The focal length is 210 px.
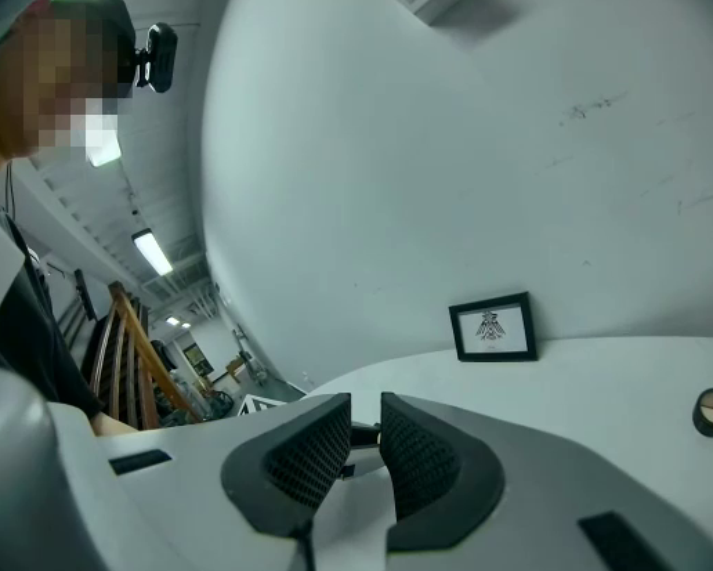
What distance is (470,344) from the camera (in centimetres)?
36.3

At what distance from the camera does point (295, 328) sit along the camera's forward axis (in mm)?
1175

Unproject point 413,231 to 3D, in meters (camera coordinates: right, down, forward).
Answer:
(0.110, -0.104, 0.388)

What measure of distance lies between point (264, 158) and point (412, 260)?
59.4 centimetres

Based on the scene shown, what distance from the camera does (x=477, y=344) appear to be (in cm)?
35.2

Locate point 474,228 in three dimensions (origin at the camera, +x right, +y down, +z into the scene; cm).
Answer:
(19.0, -9.3, 30.5)

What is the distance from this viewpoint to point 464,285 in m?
0.362

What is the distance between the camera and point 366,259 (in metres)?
0.512

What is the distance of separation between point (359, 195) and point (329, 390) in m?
0.521

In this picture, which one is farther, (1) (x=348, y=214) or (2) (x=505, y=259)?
(1) (x=348, y=214)

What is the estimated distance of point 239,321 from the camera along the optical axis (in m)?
2.969

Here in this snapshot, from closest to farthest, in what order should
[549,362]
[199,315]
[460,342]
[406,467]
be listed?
1. [406,467]
2. [549,362]
3. [460,342]
4. [199,315]

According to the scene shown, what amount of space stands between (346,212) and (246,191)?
607mm

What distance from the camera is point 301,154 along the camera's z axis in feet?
1.604

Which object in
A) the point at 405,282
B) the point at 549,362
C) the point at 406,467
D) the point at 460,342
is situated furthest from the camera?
the point at 405,282

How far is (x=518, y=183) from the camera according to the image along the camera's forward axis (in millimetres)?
229

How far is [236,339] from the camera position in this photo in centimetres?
343.3

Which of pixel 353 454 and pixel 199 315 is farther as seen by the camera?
pixel 199 315

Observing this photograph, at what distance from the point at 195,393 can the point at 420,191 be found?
11.893 ft

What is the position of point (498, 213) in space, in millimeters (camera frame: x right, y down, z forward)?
(211, -110, 269)

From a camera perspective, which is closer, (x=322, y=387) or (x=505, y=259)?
(x=505, y=259)

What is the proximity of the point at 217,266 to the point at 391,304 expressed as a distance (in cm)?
244.9

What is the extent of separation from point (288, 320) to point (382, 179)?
1.009 m
